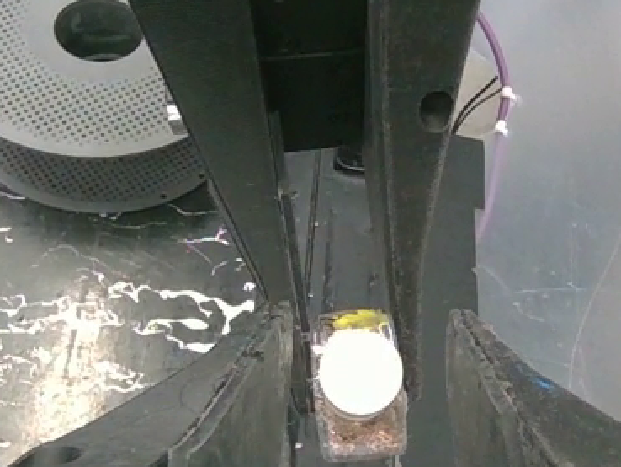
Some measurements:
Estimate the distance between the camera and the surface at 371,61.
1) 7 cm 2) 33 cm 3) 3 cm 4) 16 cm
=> 4) 16 cm
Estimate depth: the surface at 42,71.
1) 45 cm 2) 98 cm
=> 1) 45 cm
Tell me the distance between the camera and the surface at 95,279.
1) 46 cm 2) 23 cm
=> 1) 46 cm
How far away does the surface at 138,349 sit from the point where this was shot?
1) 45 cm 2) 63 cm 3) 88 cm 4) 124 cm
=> 1) 45 cm
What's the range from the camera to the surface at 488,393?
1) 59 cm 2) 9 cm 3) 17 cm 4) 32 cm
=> 2) 9 cm
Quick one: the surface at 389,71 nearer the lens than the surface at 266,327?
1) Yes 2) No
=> 2) No
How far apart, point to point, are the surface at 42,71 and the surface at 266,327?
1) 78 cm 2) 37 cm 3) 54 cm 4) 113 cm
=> 2) 37 cm
